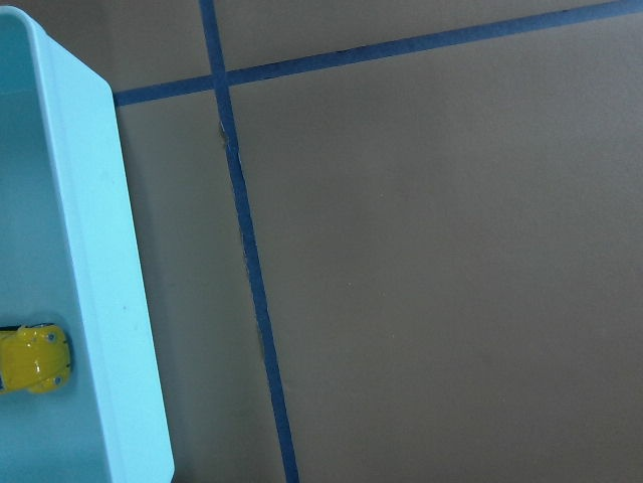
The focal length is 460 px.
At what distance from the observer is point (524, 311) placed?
1.146 feet

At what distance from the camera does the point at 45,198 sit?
0.347m

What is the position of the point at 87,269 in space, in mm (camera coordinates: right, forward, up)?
(-141, 279, -17)

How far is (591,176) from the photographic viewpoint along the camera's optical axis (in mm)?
341

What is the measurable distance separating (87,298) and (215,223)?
0.345ft

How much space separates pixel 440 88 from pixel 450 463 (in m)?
0.283

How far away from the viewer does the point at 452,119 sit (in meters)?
0.340

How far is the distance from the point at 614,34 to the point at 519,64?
0.071 meters

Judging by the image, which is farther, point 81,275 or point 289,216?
point 289,216

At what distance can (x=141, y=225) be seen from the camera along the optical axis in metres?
0.350

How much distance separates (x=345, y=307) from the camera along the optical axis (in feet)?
1.151

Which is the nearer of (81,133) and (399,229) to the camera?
(81,133)

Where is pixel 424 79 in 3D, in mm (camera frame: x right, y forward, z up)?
(74, 338, 116)

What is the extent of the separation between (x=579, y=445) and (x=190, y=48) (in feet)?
1.370

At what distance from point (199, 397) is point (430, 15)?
1.090 feet

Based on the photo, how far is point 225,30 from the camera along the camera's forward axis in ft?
1.107

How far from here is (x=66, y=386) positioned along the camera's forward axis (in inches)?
14.05

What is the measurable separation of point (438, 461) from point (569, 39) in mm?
328

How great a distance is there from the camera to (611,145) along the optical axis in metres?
0.339

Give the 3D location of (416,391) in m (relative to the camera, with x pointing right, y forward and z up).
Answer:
(0.071, 0.354, -0.116)

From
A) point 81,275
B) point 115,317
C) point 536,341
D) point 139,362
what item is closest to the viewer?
point 81,275

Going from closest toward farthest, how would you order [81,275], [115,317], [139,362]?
[81,275], [115,317], [139,362]
